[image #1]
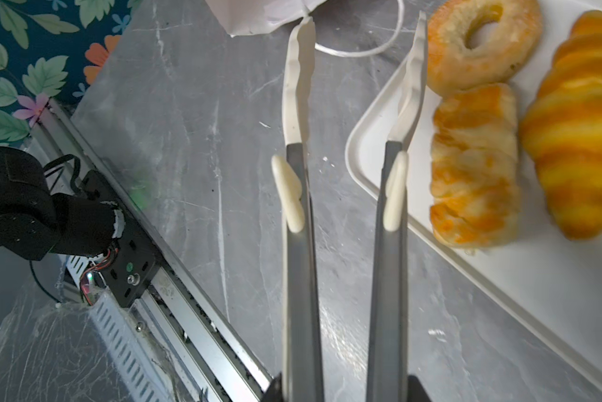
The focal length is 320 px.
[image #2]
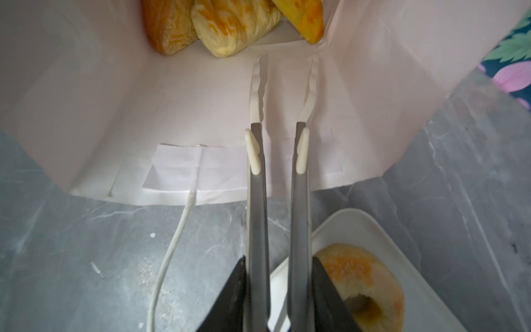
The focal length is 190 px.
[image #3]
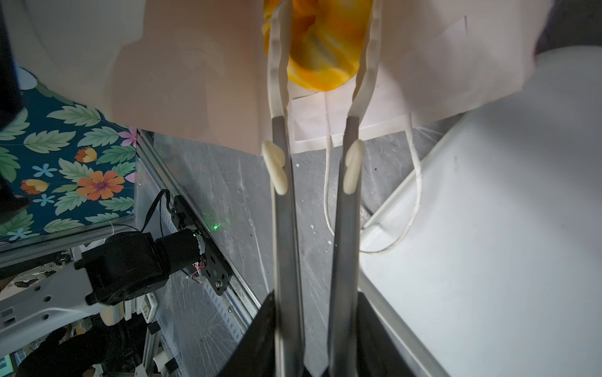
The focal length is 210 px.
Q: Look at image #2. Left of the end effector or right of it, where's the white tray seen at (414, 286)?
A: Compared with the jaws, the white tray seen at (414, 286) is off to the right.
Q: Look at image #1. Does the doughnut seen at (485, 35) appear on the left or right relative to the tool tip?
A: The doughnut seen at (485, 35) lies to the gripper's right.
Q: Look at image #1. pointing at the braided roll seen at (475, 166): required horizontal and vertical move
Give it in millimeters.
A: Lining up the fingers on the braided roll seen at (475, 166) means moving them 89mm to the right and 17mm up.
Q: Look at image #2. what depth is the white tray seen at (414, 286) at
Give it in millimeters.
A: The distance between the lens and the white tray seen at (414, 286) is 191mm.
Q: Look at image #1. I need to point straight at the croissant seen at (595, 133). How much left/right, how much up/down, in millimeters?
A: The gripper is lined up with the croissant seen at (595, 133) once it moves 151mm to the right and 41mm up.
